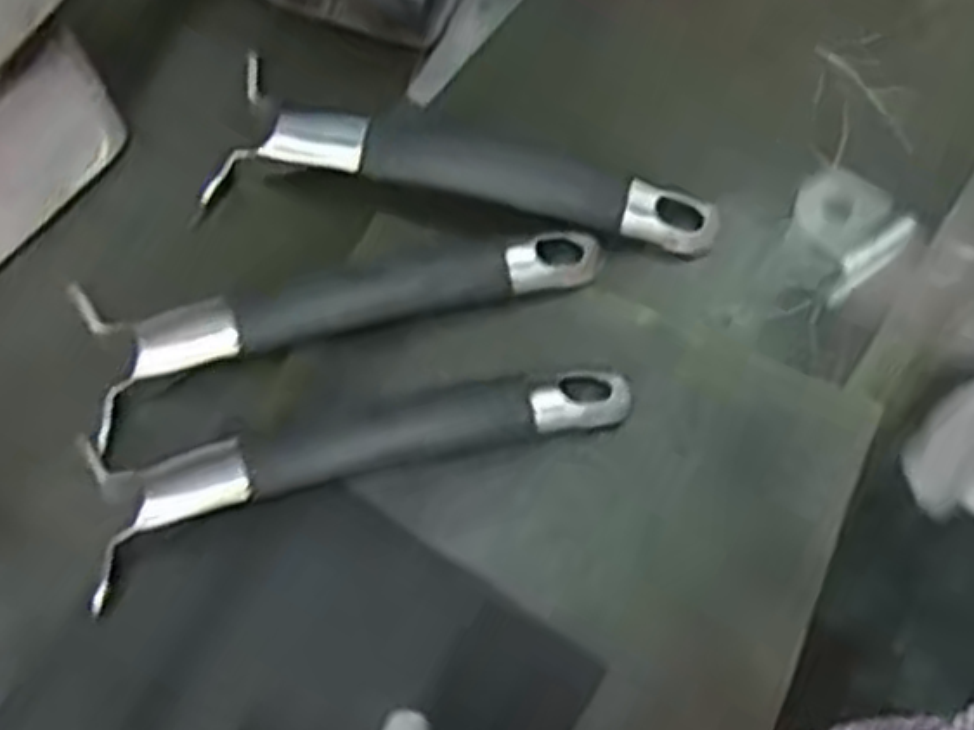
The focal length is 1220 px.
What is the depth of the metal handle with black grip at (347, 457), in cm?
47.0
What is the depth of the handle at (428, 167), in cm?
51.5
